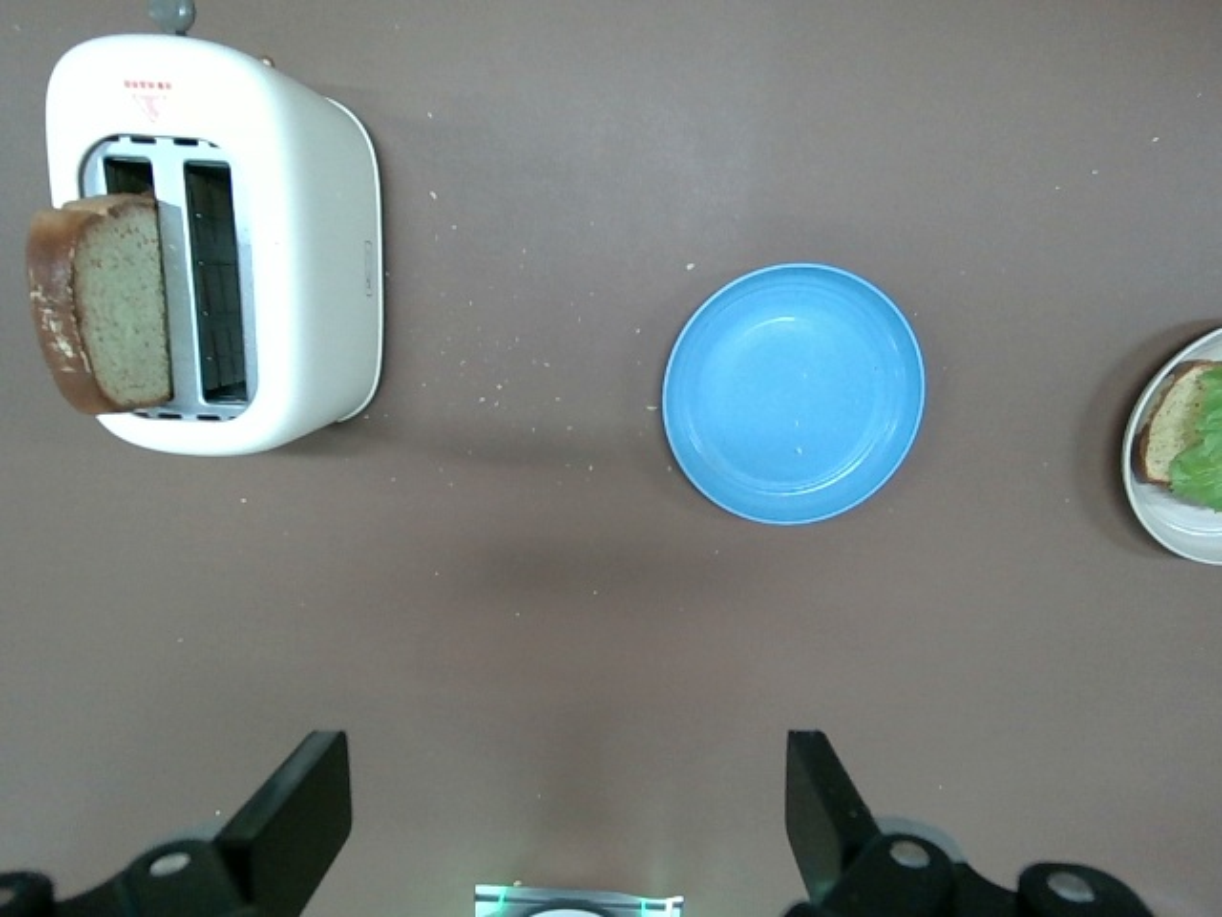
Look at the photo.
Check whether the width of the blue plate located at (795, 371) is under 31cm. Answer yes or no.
yes
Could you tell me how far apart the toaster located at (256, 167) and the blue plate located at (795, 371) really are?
Best guess: 0.383m.
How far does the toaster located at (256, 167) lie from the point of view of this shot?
I'd say 0.387m.
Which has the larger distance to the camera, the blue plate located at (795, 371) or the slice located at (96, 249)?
The more distant is the blue plate.
